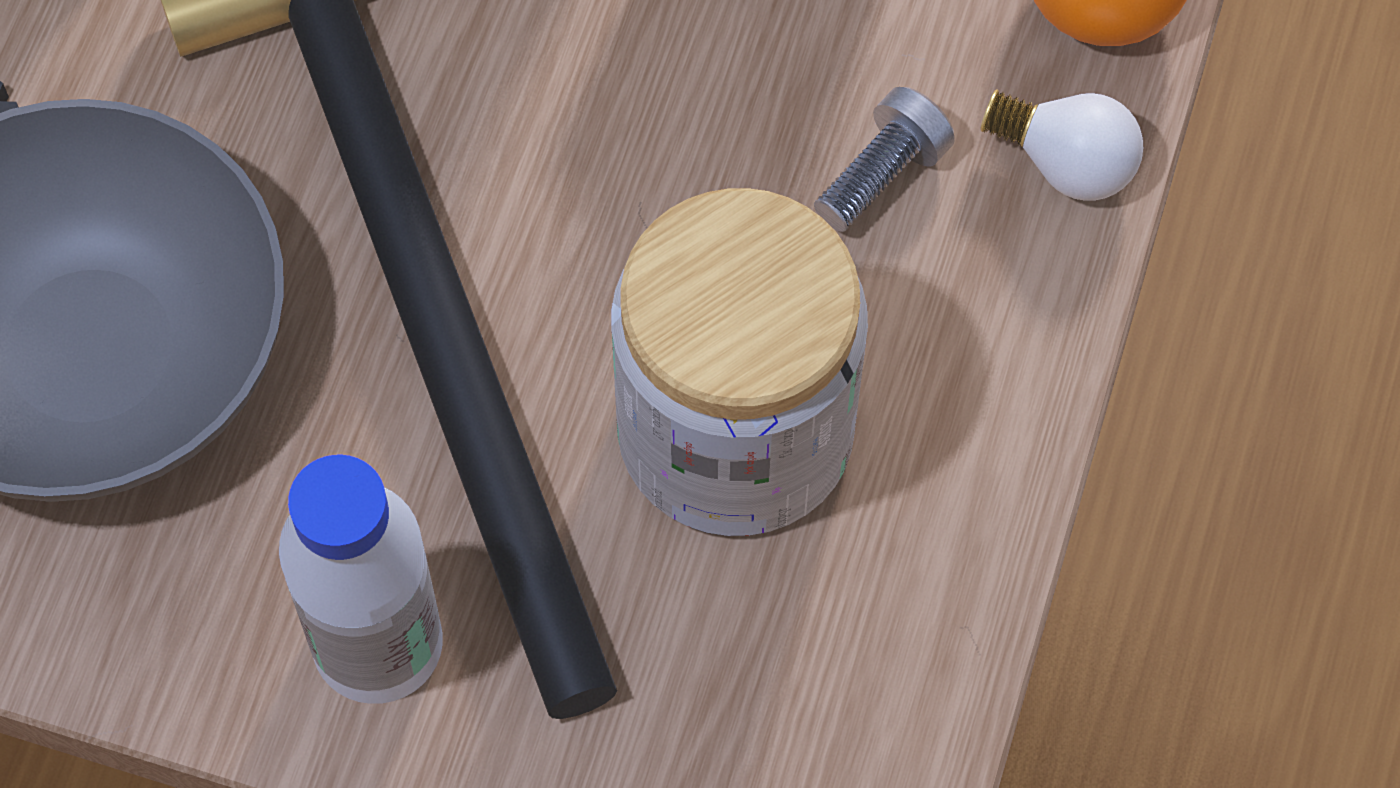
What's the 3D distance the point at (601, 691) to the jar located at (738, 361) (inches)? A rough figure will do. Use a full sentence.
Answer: The real-world distance between the point at (601, 691) and the jar located at (738, 361) is approximately 5 inches.
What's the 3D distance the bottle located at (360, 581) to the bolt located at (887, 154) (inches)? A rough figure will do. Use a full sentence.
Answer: The real-world distance between the bottle located at (360, 581) and the bolt located at (887, 154) is approximately 11 inches.
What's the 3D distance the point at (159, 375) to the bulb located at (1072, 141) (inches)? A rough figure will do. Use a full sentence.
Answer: The real-world distance between the point at (159, 375) and the bulb located at (1072, 141) is approximately 13 inches.
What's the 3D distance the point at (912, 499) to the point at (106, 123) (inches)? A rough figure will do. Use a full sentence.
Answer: The real-world distance between the point at (912, 499) and the point at (106, 123) is approximately 13 inches.
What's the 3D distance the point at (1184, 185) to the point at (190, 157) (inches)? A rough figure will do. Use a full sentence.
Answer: The real-world distance between the point at (1184, 185) and the point at (190, 157) is approximately 45 inches.
